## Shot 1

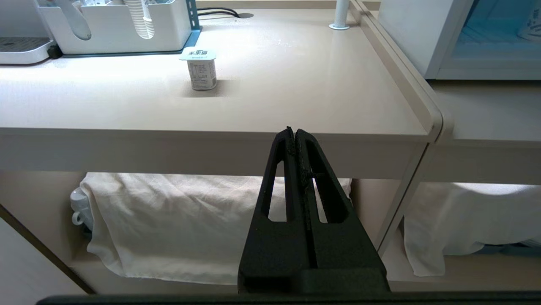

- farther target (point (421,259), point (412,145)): point (421,259)
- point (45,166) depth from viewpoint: 47.3 cm
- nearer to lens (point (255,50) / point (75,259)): point (255,50)
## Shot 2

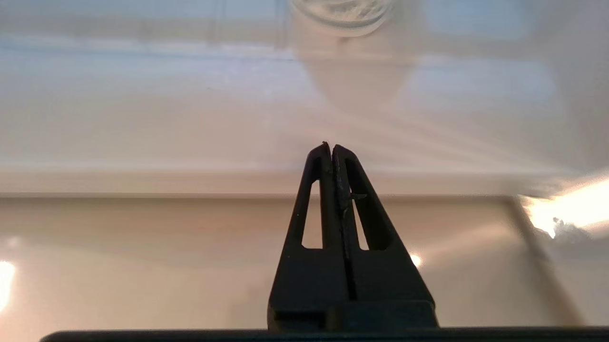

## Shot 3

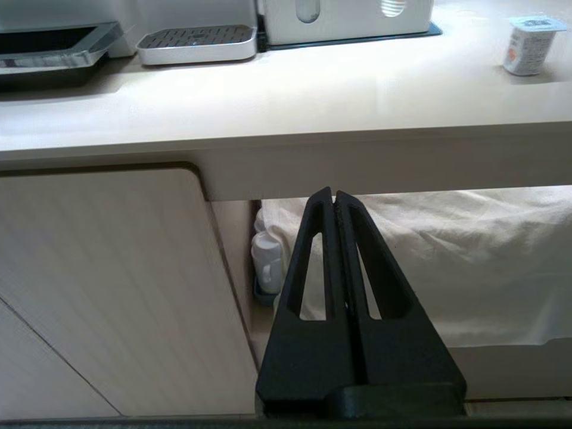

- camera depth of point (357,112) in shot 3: 47.7 cm
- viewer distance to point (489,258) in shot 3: 74.4 cm
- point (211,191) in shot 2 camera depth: 17.9 cm
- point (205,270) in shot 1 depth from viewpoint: 75.3 cm
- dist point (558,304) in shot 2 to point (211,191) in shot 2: 22.4 cm
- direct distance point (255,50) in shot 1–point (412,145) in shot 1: 40.8 cm
